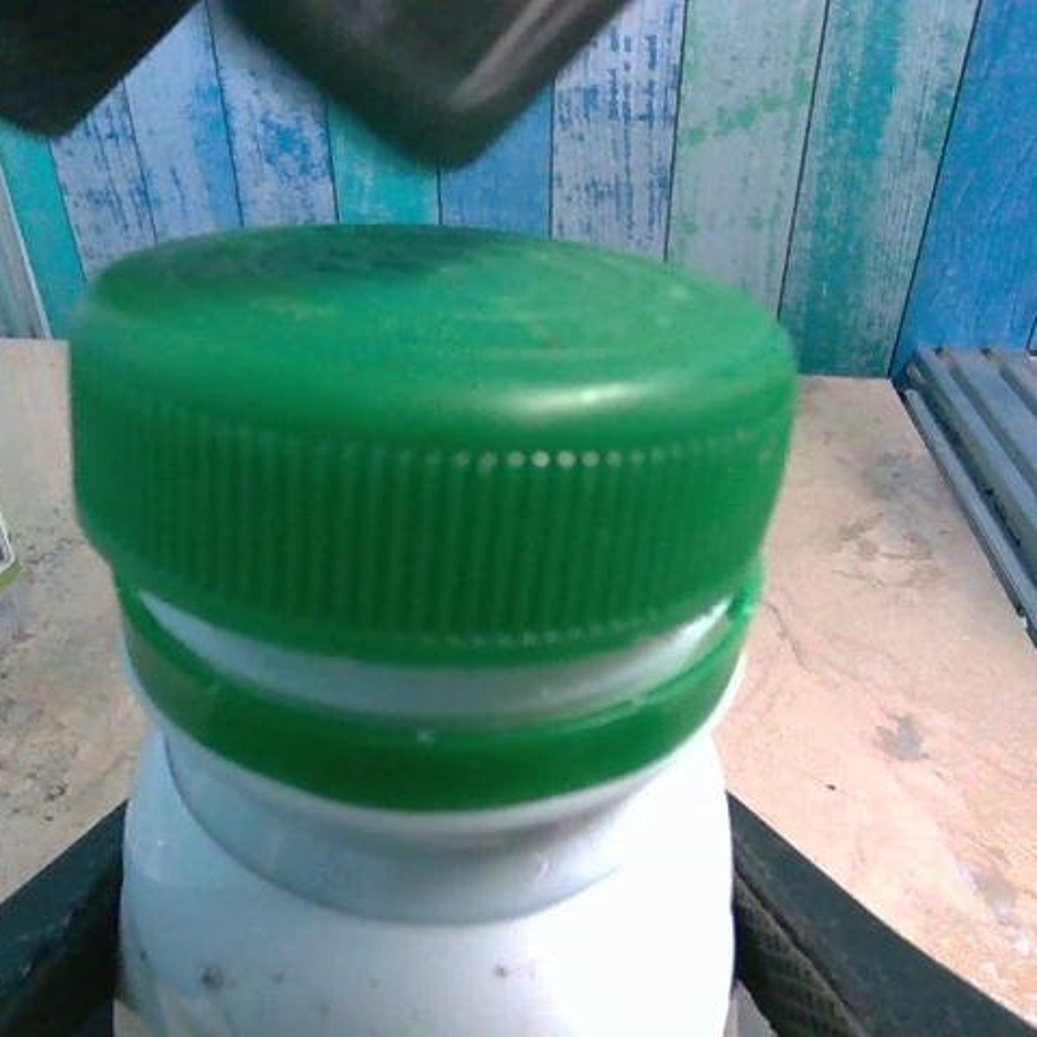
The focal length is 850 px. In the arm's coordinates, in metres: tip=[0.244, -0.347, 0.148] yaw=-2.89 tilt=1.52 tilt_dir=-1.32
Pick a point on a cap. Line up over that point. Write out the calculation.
Cap: pixel (428, 433)
Spot straight below the gripper: (426, 812)
Gap right in the image ≈ 0.004 m
Gap up in the image ≈ -0.027 m (as if seen from straight overhead; perspective puts the point's pixel above the landing spot)
Image right, in the arm's axes = (cos(yaw), sin(yaw)) = (cos(-2.89), sin(-2.89)) = (-0.969, -0.249)
Image up, in the arm's axes = (-sin(yaw), cos(yaw)) = (0.249, -0.969)
Move = gap right × image right + gap up × image up = 0.004 × (-0.969, -0.249) + (-0.027) × (0.249, -0.969) = (-0.011, 0.025) m
Target = tip + move = (0.244, -0.347) + (-0.011, 0.025) = (0.233, -0.322) m
Length of the move = √((-0.011)² + 0.025²) = 0.027 m
Lined up already (within 0.02 m)? 0.027 ≥ 0.02, so no
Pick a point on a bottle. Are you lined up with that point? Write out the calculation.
Bottle: pixel (418, 908)
Spot straight below the gripper: (426, 812)
Gap right in the image ≈ 0.001 m
Gap up in the image ≈ -0.028 m
Image right, in the arm's axes = (cos(yaw), sin(yaw)) = (cos(-2.89), sin(-2.89)) = (-0.969, -0.249)
Image up, in the arm's axes = (-sin(yaw), cos(yaw)) = (0.249, -0.969)
Move = gap right × image right + gap up × image up = 0.001 × (-0.969, -0.249) + (-0.028) × (0.249, -0.969) = (-0.008, 0.027) m
Target = tip + move = (0.244, -0.347) + (-0.008, 0.027) = (0.236, -0.320) m
Length of the move = √((-0.008)² + 0.027²) = 0.028 m
Lined up (within 0.02 m)? 0.028 ≥ 0.02, so no
